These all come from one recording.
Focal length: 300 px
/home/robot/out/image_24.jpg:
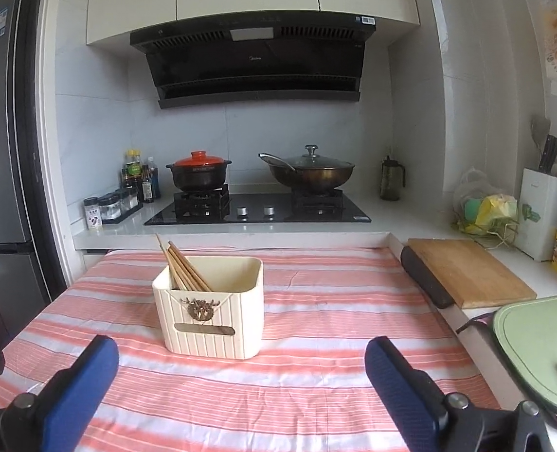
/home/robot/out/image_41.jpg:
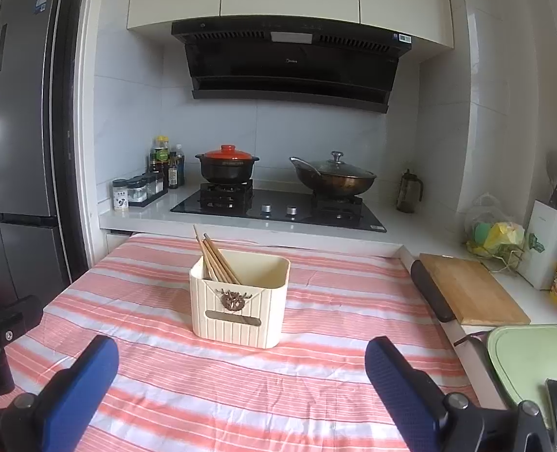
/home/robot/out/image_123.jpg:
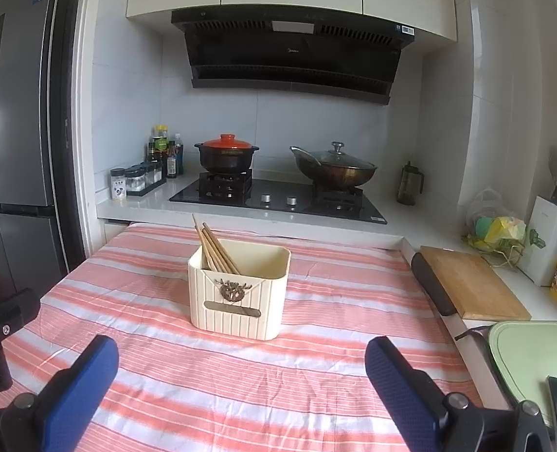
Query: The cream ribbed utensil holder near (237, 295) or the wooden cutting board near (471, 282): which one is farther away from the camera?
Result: the wooden cutting board
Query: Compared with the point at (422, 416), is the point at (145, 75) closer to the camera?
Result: no
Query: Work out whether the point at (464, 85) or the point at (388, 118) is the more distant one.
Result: the point at (388, 118)
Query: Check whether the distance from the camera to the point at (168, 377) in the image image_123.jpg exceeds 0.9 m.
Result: no
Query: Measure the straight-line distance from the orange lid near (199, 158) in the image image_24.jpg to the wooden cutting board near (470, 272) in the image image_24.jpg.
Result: 0.947 m
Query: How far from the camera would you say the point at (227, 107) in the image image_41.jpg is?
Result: 1.348 m
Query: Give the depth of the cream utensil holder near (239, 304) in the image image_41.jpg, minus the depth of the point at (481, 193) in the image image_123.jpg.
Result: -0.410 m
